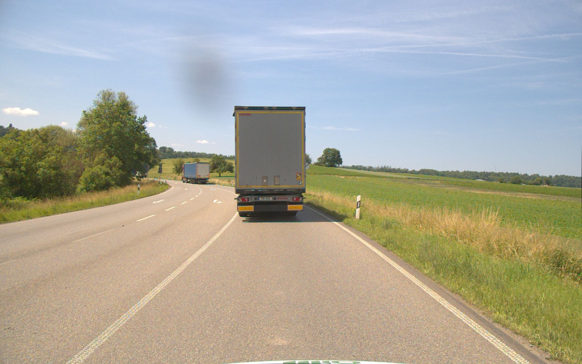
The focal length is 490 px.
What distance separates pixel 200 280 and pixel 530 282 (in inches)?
191

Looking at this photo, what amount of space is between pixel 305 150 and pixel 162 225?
6.29 metres

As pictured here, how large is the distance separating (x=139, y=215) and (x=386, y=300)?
16.4 m

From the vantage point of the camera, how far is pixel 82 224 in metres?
16.6

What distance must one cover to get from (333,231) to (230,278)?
7.22 m

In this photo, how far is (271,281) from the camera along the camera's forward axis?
292 inches

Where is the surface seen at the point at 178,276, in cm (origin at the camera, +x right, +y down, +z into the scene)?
(-187, 149, 783)

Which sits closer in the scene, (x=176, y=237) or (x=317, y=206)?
(x=176, y=237)

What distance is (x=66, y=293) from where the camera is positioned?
6.55 meters

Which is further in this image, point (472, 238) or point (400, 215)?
point (400, 215)

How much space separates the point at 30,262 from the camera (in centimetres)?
892

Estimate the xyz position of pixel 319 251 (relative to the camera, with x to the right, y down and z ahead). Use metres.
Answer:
(0.52, 1.50, 10.57)

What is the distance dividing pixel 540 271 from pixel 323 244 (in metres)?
4.99

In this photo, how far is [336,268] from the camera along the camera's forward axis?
8.62m

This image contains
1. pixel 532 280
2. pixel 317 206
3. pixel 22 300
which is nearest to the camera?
pixel 22 300

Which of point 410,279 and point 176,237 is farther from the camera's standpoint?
point 176,237

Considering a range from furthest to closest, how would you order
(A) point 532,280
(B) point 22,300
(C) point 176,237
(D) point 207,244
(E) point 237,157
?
(E) point 237,157 → (C) point 176,237 → (D) point 207,244 → (A) point 532,280 → (B) point 22,300

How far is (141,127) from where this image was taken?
78483mm

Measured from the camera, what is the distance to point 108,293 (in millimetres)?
6551

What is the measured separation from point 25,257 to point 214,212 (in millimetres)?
13439

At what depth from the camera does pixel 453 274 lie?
770 cm

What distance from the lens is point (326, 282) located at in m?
7.44

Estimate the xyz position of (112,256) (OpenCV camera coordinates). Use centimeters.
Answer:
(-361, 146, 962)
